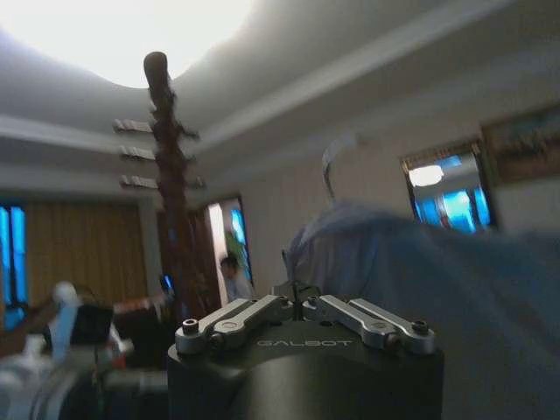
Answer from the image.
The camera depth at the spot at pixel x=452, y=171 is 3.15 m.
Along the optical axis, the spot at pixel x=235, y=203 is offset behind the spot at pixel x=544, y=174 by 2.10 m.
The estimated depth of the spot at pixel x=439, y=139 from the camera is 3.25 m.
